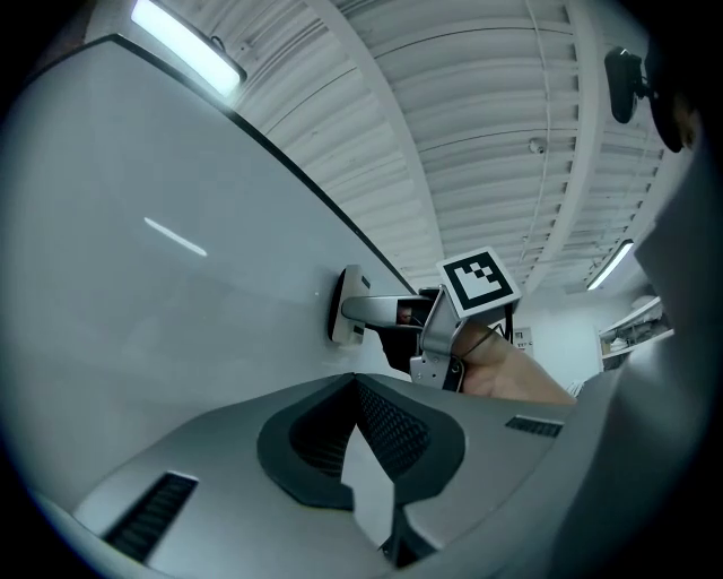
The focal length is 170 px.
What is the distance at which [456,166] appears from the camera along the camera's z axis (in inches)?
46.26

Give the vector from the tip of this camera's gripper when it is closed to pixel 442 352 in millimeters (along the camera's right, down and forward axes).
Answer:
(75, 15, 40)

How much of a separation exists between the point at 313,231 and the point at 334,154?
1.435 metres

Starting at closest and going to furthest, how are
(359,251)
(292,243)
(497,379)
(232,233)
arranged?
(497,379)
(232,233)
(292,243)
(359,251)

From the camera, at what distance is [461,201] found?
147.5cm

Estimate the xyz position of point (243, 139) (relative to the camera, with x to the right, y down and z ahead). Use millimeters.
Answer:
(-167, -209, 178)

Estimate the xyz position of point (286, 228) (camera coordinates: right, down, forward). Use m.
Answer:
(-0.101, -0.076, 0.228)

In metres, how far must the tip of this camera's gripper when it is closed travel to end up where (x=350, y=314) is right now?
0.112

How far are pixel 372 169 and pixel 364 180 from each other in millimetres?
140

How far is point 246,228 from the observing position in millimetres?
182

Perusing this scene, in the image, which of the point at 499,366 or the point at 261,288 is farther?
the point at 261,288

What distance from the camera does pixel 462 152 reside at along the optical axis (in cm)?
105.2

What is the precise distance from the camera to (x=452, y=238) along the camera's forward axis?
6.387ft

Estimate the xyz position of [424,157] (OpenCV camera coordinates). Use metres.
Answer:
(0.550, -1.030, 1.178)

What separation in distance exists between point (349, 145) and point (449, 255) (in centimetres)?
187.3

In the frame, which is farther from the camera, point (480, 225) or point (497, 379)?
point (480, 225)

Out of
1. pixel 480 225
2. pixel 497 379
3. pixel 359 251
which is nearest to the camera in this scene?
pixel 497 379

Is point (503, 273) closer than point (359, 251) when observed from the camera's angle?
Yes

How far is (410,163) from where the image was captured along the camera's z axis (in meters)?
1.238

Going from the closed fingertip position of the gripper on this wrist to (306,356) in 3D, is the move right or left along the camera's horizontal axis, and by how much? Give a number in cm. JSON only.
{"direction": "left", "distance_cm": 7.8}

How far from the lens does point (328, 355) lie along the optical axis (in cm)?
25.1

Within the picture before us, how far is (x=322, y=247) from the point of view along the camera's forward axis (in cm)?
28.0

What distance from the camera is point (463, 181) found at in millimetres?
1279

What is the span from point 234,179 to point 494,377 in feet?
1.188

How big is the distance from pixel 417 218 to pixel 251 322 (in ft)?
6.357

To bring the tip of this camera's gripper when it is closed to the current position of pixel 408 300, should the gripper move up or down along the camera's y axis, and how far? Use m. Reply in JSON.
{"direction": "up", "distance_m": 0.033}

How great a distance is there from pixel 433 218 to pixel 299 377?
6.421 feet
